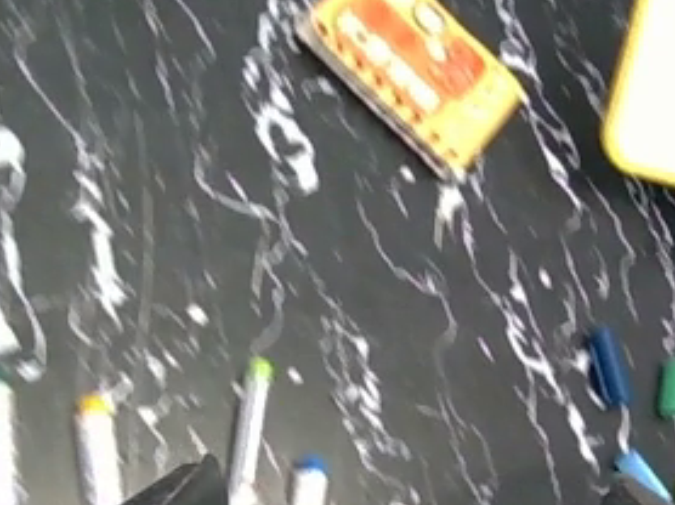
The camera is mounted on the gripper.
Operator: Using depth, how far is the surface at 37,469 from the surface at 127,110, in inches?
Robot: roughly 6.3 inches
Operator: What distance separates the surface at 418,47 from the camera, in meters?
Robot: 0.501 meters from the camera.
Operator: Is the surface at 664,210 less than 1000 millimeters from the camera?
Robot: Yes
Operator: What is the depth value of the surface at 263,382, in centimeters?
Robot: It's roughly 39.7 centimeters from the lens.
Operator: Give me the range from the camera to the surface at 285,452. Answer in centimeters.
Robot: I'd estimate 39.8 centimeters.
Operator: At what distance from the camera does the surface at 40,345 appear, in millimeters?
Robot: 374 millimeters.
